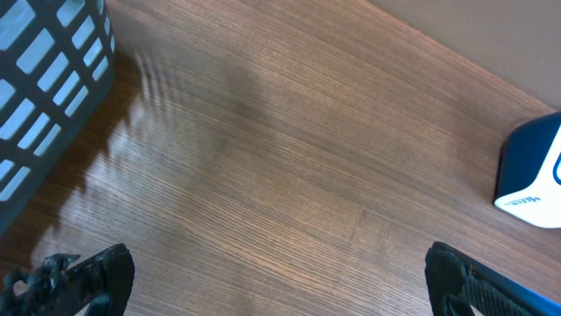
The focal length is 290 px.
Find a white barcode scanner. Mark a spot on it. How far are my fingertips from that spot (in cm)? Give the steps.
Where the fingertips would meet: at (278, 259), depth ≈ 9.5 cm
White barcode scanner: at (529, 179), depth ≈ 31.3 cm
Forward = object depth - fingertip depth = 31.3 - 9.5 = 21.8 cm
Right of the fingertips ≈ 27.7 cm
Down from the fingertips ≈ -1.1 cm
Straight-line distance = √(forward² + right² + down²) = √(21.8² + 27.7² + (-1.1)²) = 35.3 cm
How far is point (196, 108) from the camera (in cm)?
29.9
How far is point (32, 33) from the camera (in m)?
0.15
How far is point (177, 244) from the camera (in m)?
0.26
